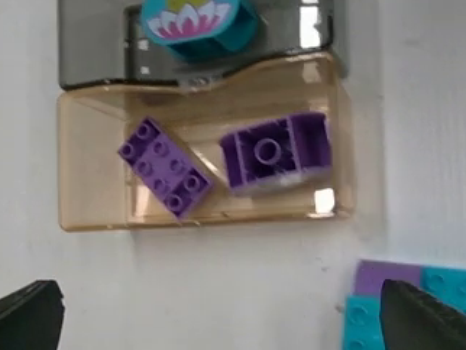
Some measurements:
Measured against the purple brick at column 155, row 158, the teal hollow plastic brick at column 361, row 349 falls to the right in the image.
Horizontal move in the image needed to bring the teal hollow plastic brick at column 361, row 349 to the amber bin at column 100, row 197: left.
Looking at the image, the purple brick at column 155, row 158 is positioned relative to the teal hollow plastic brick at column 361, row 349 in this vertical direction: up.
